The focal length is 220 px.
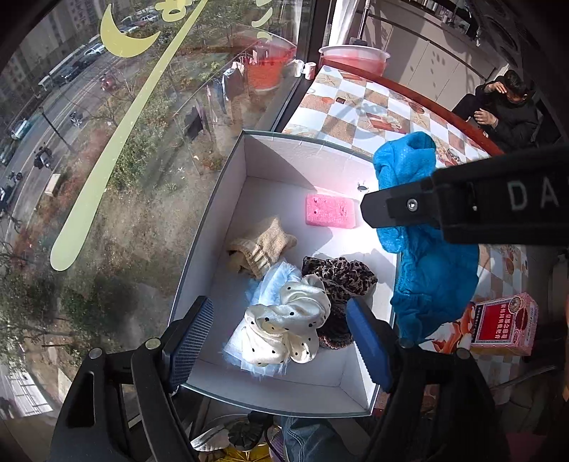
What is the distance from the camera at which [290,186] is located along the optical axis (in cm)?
32.4

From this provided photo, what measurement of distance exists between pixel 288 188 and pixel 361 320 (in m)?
0.259

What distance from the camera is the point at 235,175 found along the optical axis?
0.263 m

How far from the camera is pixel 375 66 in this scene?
0.731 m

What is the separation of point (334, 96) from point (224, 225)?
40.0cm

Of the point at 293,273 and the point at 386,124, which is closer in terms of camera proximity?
the point at 293,273

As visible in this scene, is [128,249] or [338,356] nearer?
[338,356]

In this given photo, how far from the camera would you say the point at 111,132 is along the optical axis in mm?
148

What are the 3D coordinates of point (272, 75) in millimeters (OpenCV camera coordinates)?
(-41, -1016, 1043)

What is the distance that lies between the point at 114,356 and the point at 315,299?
0.506 feet

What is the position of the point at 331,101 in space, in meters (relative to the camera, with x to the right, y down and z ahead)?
(0.117, -0.314, 0.404)

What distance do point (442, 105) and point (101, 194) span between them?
2162 mm

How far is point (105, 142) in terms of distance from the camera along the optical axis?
146mm

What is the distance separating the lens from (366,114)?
15.84 inches

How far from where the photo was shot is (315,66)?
927mm

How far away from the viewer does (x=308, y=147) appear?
253 mm

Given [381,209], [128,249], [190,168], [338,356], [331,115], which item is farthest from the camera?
[190,168]

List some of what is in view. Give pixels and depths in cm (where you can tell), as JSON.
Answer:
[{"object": "large window", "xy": [125, 178]}, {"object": "red carton", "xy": [505, 323]}, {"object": "pink sponge", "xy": [330, 211], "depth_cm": 29.4}, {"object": "cream polka-dot scrunchie", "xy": [285, 322], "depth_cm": 16.9}, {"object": "white box", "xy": [249, 167], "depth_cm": 30.8}, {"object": "leopard scrunchie", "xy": [341, 275], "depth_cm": 22.5}]
